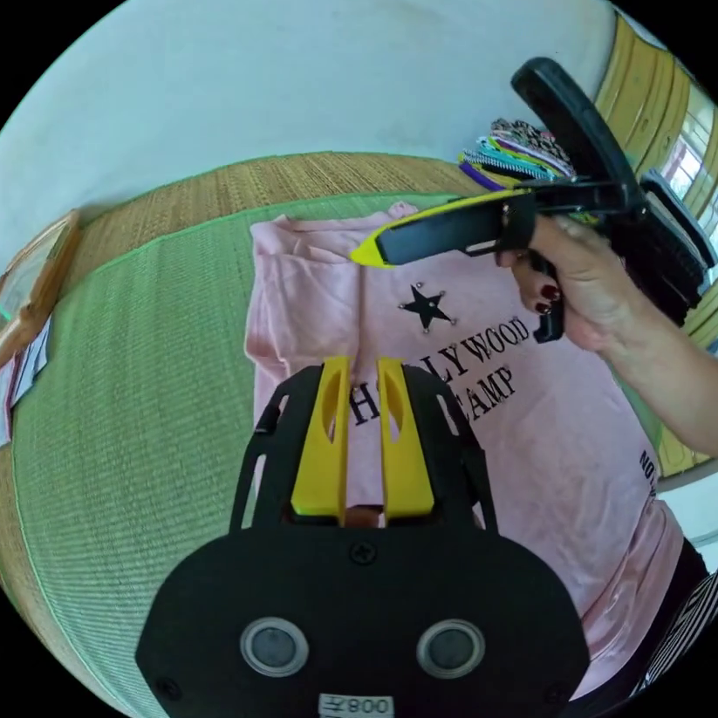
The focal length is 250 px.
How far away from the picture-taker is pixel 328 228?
367 mm

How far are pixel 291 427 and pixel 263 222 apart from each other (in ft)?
1.303

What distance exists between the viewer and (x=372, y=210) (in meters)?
0.417

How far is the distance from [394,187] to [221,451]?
60.9 cm

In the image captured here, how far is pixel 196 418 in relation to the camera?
21.0 cm

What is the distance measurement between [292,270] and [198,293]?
131mm

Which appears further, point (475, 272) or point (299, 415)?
point (475, 272)

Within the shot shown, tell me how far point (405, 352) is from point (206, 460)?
23.6 cm

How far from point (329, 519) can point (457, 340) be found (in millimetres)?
278

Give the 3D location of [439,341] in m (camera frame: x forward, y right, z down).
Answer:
(0.290, 0.098, -0.022)

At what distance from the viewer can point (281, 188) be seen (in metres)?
0.431

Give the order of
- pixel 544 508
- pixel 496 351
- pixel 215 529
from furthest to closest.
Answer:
1. pixel 496 351
2. pixel 544 508
3. pixel 215 529

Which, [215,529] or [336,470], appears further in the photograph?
[215,529]

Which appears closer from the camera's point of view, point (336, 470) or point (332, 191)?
point (336, 470)

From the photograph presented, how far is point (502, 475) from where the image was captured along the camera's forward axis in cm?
21.6

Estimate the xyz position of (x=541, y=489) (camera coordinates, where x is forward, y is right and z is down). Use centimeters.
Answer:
(21.0, 20.9, 14.8)

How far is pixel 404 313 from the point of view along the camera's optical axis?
304 millimetres

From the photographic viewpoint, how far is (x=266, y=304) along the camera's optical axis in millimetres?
278

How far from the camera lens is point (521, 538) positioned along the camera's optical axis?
0.183m

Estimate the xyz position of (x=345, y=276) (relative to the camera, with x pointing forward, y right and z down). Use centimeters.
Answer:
(31.8, -1.8, -10.9)

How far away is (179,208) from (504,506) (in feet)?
2.383

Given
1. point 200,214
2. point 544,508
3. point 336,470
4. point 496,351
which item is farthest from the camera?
point 200,214

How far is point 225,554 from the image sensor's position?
43 mm
